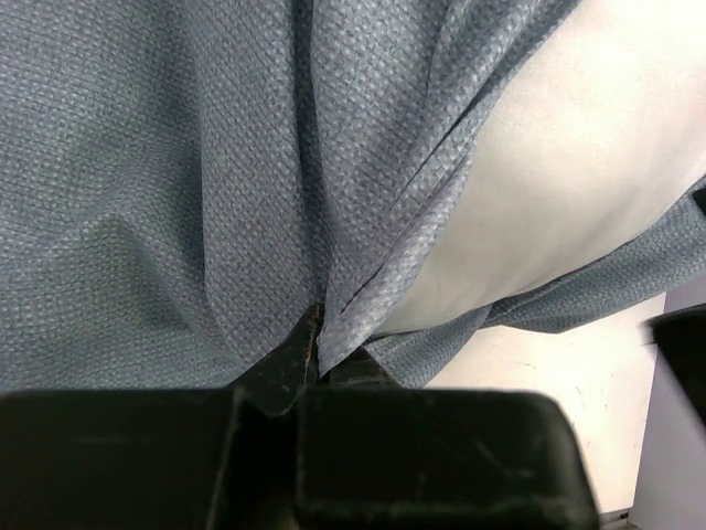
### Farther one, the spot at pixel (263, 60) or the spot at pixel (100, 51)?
The spot at pixel (100, 51)

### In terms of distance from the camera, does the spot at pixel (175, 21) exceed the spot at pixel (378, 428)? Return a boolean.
True

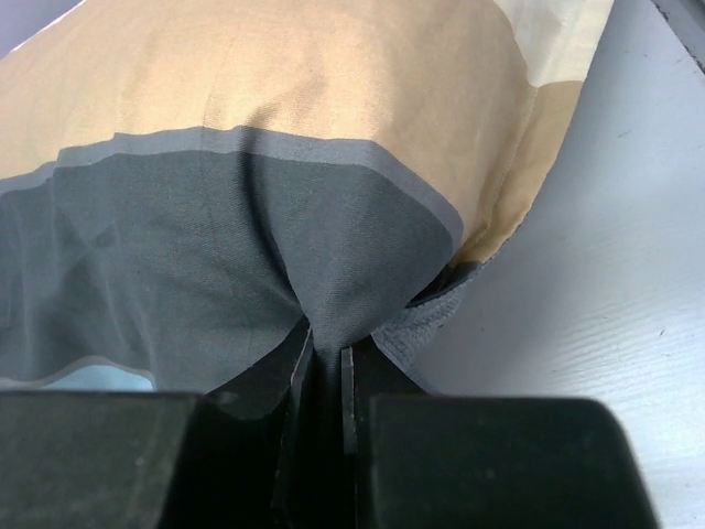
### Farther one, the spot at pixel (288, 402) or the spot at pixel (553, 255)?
The spot at pixel (553, 255)

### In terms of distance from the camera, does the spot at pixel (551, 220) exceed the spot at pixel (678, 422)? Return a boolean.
True

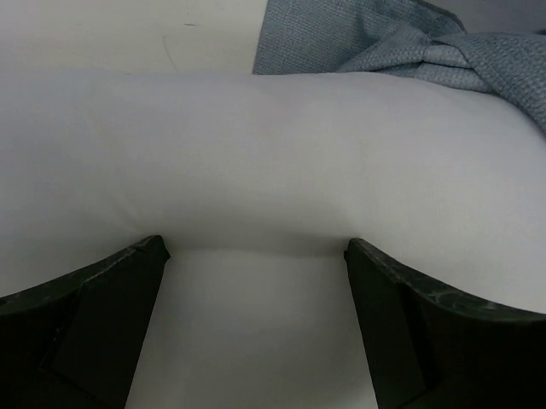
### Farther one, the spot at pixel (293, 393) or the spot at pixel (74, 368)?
The spot at pixel (293, 393)

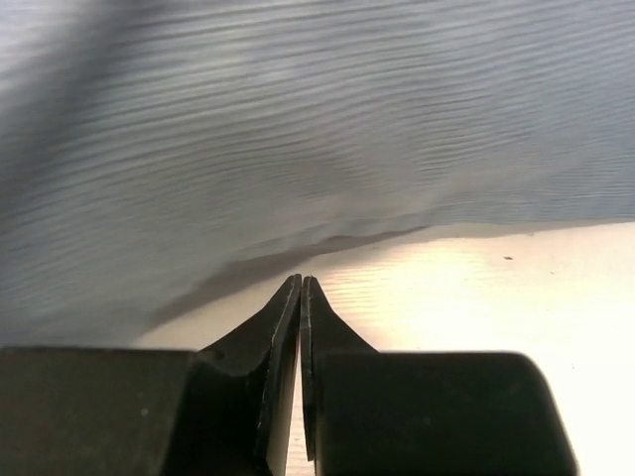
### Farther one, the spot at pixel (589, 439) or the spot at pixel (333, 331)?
The spot at pixel (589, 439)

